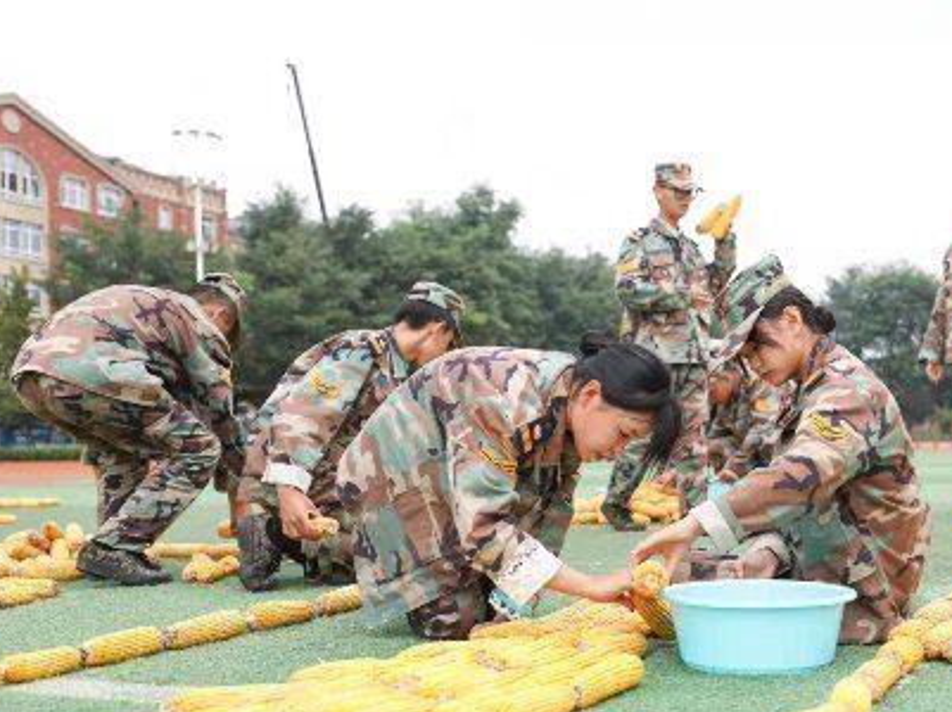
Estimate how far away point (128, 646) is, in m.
4.00
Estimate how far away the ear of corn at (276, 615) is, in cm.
471.3
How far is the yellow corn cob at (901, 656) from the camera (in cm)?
363.2
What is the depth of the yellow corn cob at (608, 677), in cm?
326.4
